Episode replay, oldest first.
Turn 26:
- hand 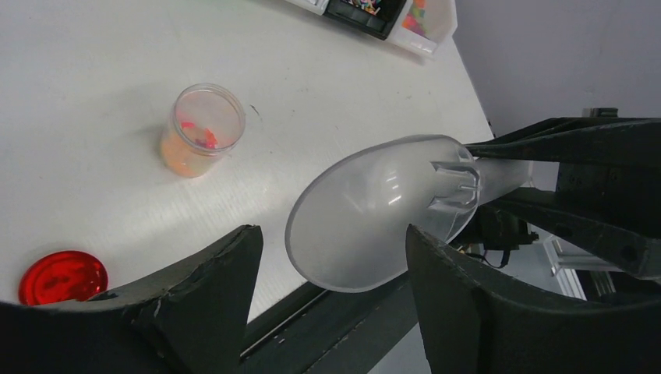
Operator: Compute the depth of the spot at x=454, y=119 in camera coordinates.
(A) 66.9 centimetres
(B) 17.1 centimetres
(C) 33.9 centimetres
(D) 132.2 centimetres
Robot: (A)
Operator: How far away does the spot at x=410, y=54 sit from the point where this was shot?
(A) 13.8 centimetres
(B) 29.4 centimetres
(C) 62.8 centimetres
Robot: (C)
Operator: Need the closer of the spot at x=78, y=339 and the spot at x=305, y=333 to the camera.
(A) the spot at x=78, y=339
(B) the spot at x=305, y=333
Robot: (A)
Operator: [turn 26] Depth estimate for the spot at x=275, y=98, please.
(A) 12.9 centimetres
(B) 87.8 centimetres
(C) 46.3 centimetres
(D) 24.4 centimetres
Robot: (C)
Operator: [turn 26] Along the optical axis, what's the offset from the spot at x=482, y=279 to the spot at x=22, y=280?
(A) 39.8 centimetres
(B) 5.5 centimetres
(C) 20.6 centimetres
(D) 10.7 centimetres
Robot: (C)
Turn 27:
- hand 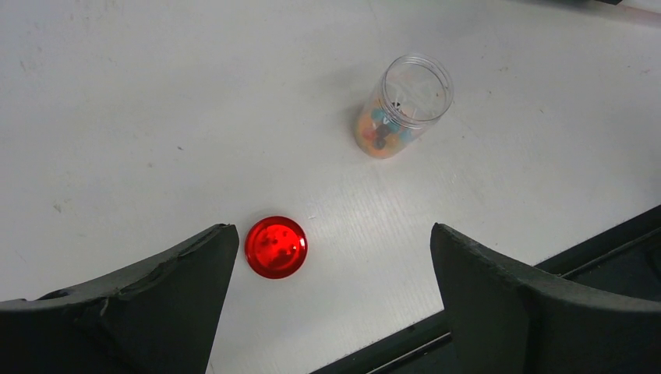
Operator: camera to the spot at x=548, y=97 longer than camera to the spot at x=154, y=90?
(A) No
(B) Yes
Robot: (B)
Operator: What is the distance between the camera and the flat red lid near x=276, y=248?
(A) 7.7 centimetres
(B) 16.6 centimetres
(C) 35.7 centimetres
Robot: (C)
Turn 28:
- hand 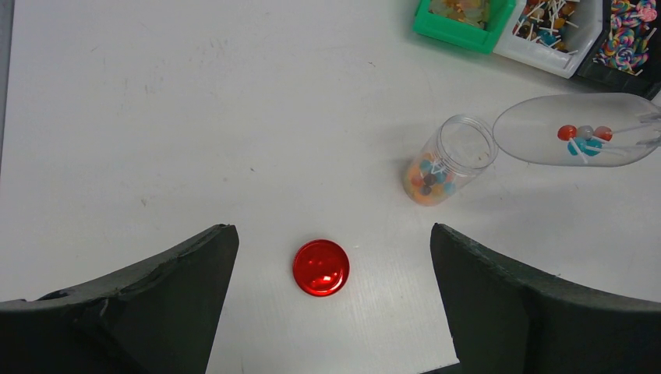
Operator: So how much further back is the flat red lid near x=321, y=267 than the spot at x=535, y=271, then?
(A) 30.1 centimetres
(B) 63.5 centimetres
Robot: (A)
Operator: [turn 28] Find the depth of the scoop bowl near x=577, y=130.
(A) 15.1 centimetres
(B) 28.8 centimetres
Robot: (B)
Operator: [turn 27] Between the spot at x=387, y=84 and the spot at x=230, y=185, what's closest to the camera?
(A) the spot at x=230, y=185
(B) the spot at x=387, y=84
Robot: (B)
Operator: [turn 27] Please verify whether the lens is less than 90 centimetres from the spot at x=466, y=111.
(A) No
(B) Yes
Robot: (B)
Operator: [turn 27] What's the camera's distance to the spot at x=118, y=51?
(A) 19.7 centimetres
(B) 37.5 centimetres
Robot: (B)
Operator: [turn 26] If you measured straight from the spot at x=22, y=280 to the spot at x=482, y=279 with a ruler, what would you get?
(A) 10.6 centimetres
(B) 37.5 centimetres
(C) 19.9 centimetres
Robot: (B)
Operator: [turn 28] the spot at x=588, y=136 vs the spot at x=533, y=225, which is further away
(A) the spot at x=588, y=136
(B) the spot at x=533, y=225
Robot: (B)
